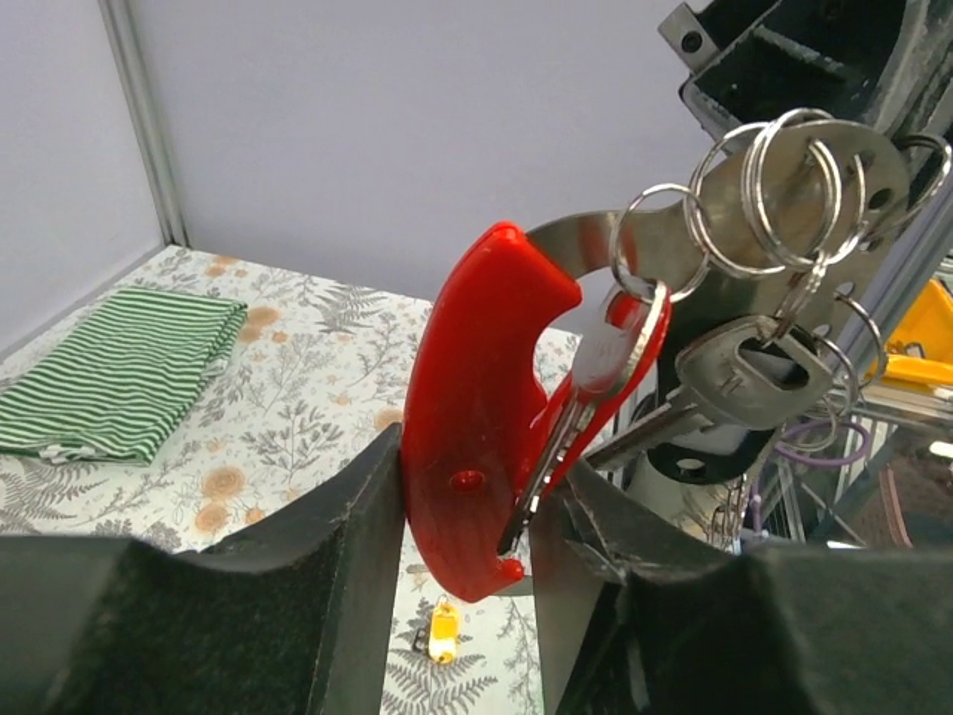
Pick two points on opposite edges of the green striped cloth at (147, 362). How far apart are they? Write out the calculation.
True size ≈ 27.6 cm
Endpoints: (42, 458), (218, 299)
Size in the image = √((218 - 42)² + (458 - 299)²) = 237 px
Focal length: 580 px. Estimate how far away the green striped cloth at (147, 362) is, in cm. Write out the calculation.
Depth = focal length · true size / size in the image = 580 · 27.6 / 237 = 67.5 cm
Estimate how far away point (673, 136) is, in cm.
67.6
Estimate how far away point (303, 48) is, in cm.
71.7
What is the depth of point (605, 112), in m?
0.679
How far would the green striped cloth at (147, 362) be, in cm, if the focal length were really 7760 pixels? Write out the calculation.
Depth = focal length · true size / size in the image = 7760 · 27.6 / 237 = 903.7 cm
